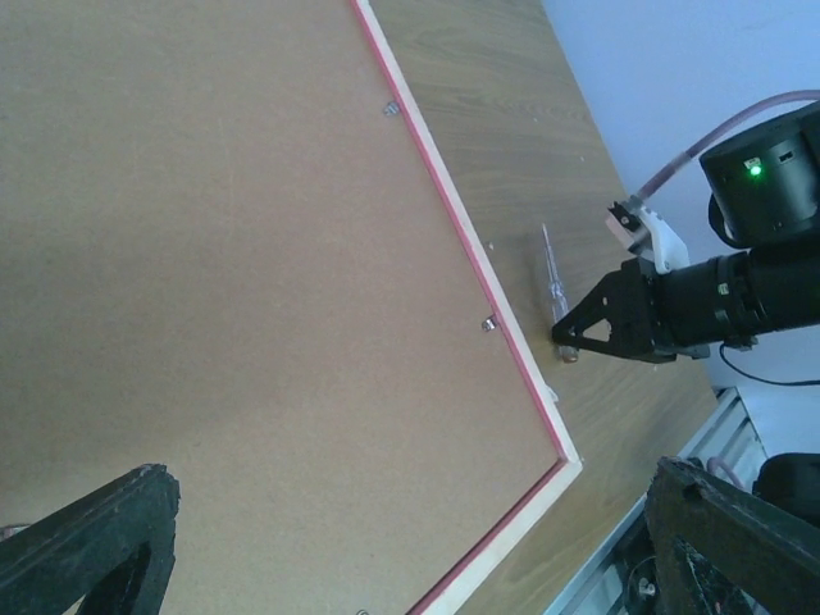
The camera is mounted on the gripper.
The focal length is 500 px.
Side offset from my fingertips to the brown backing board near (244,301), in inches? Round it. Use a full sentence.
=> The arm's lateral step to align the jaws with the brown backing board near (244,301) is 3 in left.
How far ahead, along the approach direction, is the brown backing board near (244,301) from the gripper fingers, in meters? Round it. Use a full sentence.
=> The remaining forward travel before the fingers are even with the brown backing board near (244,301) is 0.17 m.
